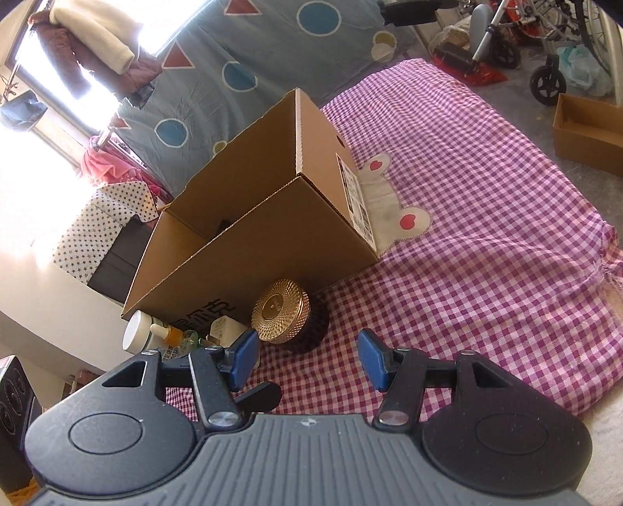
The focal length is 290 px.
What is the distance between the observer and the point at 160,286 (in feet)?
0.854

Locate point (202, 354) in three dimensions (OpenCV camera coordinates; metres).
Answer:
(-0.035, 0.029, 0.089)

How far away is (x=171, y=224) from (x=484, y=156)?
1.493 ft

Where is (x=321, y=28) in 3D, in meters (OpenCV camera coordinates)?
(0.059, -1.175, 1.088)

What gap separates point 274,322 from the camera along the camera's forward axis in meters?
0.228

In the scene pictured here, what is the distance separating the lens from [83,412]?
0.155 ft

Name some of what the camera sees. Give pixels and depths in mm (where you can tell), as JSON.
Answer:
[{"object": "open cardboard box", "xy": [253, 249], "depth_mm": 226}, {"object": "small cardboard box", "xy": [588, 132]}, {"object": "gold-lidded dark jar", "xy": [280, 311], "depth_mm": 228}]

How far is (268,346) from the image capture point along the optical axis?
278 millimetres

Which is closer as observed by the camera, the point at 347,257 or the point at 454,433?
the point at 454,433

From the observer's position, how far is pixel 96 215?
3.439ft

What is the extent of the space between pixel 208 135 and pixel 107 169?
0.739 meters

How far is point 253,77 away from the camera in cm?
128.1

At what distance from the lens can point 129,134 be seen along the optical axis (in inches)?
56.94

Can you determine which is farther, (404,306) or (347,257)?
(347,257)

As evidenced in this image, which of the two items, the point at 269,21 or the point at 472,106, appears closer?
the point at 472,106

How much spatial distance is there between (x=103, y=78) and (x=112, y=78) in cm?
4.2

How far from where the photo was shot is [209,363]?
83 mm

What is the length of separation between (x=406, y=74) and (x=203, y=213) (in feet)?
1.345
